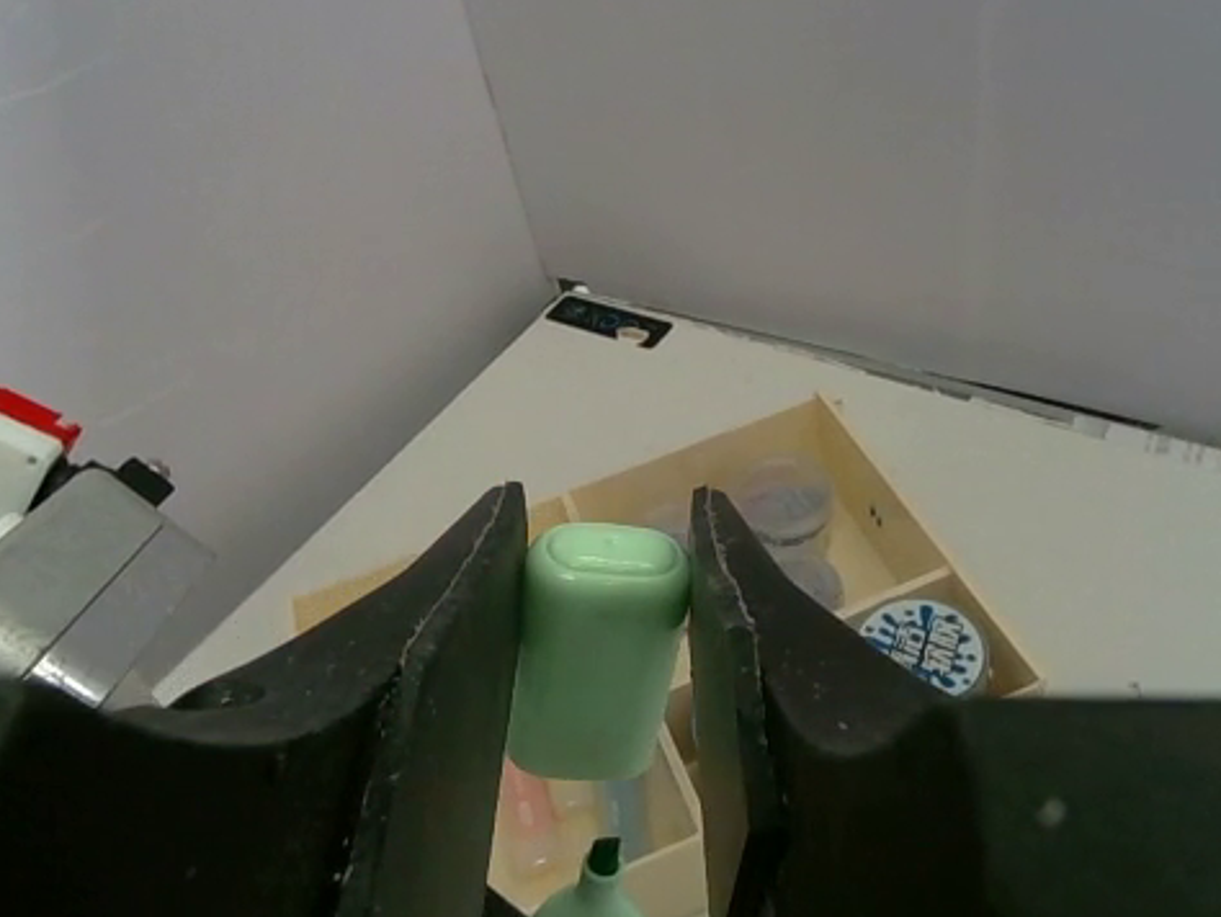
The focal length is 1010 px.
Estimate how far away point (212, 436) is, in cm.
66.3
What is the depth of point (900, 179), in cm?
64.3
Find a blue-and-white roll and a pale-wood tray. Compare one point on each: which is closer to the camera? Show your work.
Blue-and-white roll: pixel (923, 647), depth: about 47.1 cm
Pale-wood tray: pixel (913, 531), depth: about 53.1 cm
Depths: 47.1 < 53.1
Closer to the camera: blue-and-white roll
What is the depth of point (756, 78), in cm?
65.0
